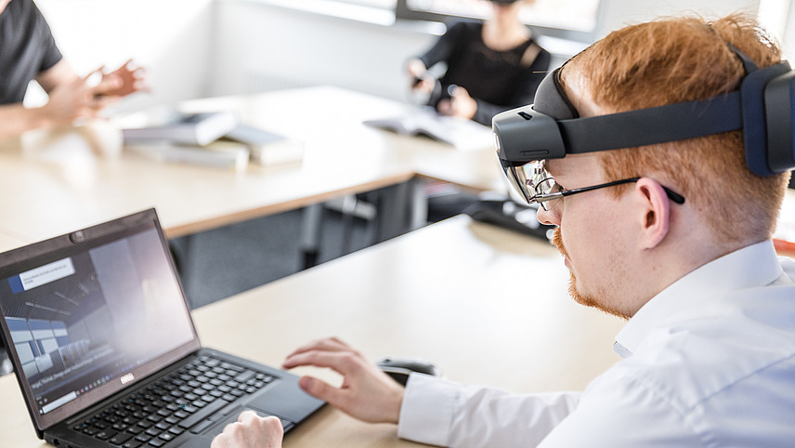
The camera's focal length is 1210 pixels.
The camera depth at the surface at <379, 276> is 2.0 m.
The camera depth at the shirt collar is 1.2 m.
The camera depth at the surface at <579, 202> is 1.3 m.
The camera depth at the open book is 3.0 m.
The camera depth at the stack of books is 2.5 m.
The camera depth at the surface at <629, 72> is 1.2 m.
